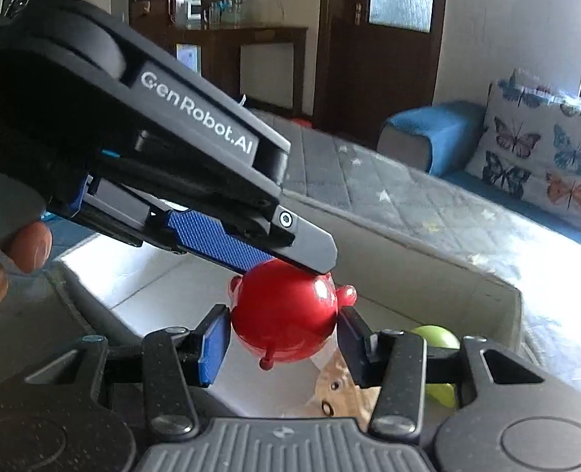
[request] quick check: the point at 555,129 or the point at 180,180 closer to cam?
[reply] The point at 180,180 is nearer the lens.
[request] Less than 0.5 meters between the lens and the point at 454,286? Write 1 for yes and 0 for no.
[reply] 1
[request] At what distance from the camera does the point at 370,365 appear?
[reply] Somewhere near 0.09 meters.
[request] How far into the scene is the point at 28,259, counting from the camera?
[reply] Its depth is about 0.10 meters.
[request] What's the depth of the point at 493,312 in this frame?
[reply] 0.25 meters from the camera.
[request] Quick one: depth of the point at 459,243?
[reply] 0.40 meters.
